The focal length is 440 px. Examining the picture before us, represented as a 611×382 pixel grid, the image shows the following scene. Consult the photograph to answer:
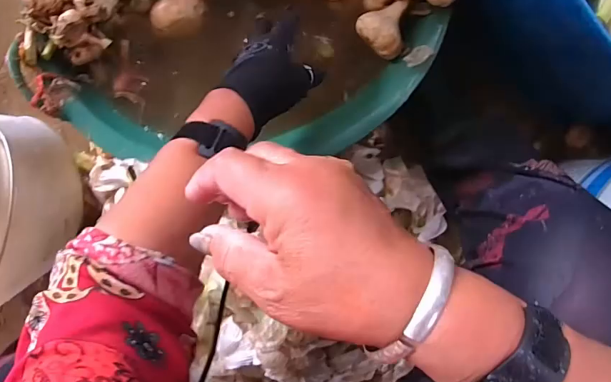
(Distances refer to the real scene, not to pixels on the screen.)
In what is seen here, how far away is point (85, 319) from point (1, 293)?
293 millimetres

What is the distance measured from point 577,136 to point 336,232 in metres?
0.57

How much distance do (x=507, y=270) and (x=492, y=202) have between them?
0.09 metres

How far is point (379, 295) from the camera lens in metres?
0.17

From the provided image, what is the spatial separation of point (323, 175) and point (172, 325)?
0.15 metres

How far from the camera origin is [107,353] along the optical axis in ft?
0.65

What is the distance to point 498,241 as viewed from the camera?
0.30 m

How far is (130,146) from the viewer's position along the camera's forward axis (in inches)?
18.98

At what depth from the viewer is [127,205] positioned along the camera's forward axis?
0.28m

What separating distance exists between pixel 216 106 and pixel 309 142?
0.505ft

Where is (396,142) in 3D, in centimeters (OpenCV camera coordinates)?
(12.9, -6.7, 61.1)

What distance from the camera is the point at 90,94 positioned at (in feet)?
1.62

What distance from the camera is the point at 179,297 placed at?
0.27 m

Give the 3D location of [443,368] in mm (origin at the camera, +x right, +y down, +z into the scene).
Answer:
(58, 79, 172)

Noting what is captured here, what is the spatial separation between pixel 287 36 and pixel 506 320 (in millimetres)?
348

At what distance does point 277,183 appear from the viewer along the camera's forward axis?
180 millimetres

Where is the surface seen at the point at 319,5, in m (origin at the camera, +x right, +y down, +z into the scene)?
(0.017, -0.225, 0.501)

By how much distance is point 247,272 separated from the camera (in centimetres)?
18.6

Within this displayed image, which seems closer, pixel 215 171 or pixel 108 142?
pixel 215 171
